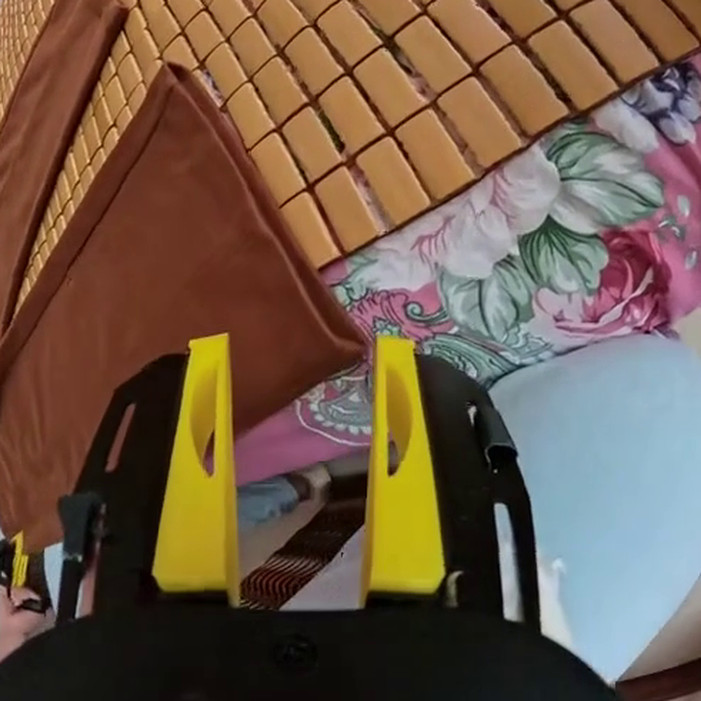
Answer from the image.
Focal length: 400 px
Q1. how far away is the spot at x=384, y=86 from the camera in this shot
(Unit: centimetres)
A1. 13.8 centimeters

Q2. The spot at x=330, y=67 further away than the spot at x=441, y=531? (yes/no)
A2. yes

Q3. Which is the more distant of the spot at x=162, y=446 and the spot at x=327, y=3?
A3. the spot at x=327, y=3

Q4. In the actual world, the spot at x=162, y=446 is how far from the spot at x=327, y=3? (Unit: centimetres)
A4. 18.5 centimeters

